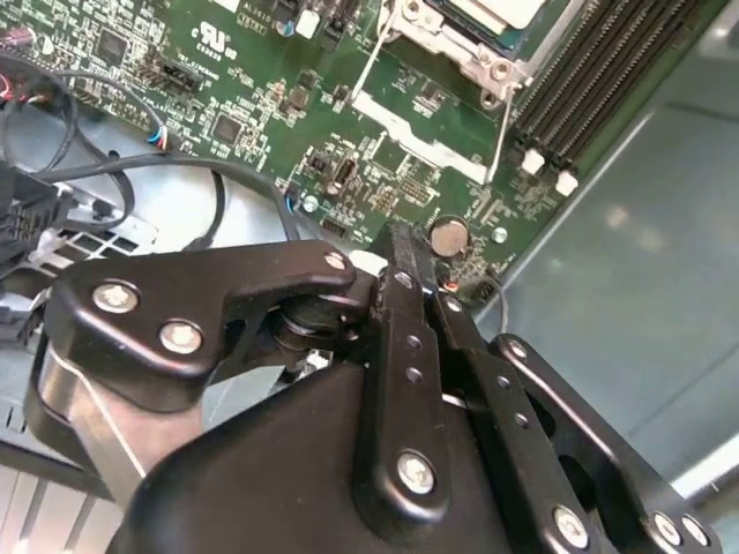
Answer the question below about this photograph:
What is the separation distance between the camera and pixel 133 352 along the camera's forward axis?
6.3 cm

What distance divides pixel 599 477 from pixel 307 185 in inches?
7.26

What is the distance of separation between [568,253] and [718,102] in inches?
3.23

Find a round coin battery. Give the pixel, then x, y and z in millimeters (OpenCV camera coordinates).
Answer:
[447,236], at (42, -20, 242)

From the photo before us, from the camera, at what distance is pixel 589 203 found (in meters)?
0.22

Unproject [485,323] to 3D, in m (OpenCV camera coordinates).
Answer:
(0.066, 0.028, 0.258)

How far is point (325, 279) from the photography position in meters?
0.10

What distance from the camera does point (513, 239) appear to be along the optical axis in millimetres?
250

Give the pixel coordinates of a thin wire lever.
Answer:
[370, 64]

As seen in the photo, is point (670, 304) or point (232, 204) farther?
point (232, 204)

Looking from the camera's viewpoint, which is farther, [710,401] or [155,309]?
[710,401]

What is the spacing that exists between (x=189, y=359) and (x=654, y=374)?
146 millimetres

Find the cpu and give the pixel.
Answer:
[500,10]

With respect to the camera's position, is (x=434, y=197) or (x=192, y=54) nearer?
(x=192, y=54)

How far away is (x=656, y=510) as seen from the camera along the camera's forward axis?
83mm

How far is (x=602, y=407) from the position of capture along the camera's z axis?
160 millimetres

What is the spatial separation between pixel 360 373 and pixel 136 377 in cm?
3.8

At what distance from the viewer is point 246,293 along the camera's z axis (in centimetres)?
8.7

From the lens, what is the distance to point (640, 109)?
217 millimetres

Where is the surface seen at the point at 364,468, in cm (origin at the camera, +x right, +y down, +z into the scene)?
(0.0, 2.7, 6.3)
